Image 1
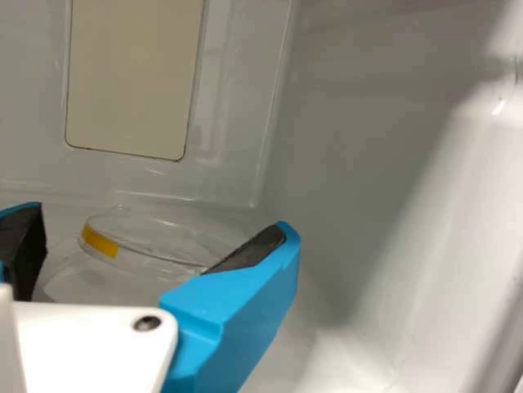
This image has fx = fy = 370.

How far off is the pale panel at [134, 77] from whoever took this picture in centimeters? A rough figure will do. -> Maybe 30 centimeters.
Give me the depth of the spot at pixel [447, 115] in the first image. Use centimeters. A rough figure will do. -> 15 centimeters from the camera.
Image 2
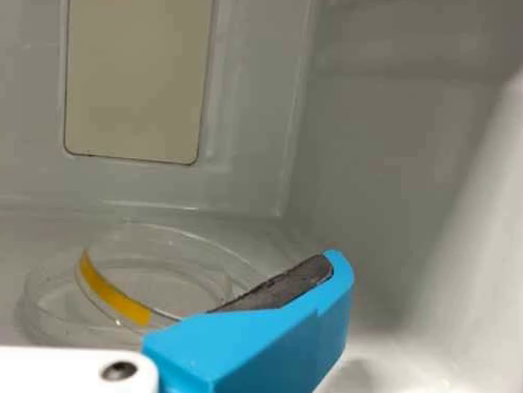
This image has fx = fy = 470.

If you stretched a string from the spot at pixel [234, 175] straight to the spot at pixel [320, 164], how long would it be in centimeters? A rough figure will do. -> Roughly 7 centimeters in a straight line.
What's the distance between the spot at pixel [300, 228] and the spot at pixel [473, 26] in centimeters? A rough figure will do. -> Somewhere around 20 centimeters.
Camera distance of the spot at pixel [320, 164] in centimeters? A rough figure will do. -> Estimated at 34 centimeters.
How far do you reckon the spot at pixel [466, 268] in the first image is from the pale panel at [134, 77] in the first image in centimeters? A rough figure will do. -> They're about 27 centimeters apart.
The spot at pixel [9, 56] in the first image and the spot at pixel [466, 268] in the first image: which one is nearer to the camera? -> The spot at pixel [466, 268] in the first image is closer to the camera.
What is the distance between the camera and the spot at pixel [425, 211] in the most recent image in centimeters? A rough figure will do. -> 23 centimeters or so.
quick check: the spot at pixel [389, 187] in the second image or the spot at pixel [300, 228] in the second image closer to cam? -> It's the spot at pixel [389, 187] in the second image.
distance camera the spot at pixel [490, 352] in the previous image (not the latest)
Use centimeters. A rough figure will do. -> 13 centimeters, roughly.
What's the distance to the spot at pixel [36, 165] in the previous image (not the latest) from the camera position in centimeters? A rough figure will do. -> I'd say 31 centimeters.
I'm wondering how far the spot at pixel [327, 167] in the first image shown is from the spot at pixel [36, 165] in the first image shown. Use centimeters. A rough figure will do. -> Approximately 24 centimeters.
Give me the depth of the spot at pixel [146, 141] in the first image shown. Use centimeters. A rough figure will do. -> Maybe 32 centimeters.
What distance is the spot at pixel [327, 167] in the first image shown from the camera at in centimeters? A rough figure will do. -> Estimated at 25 centimeters.
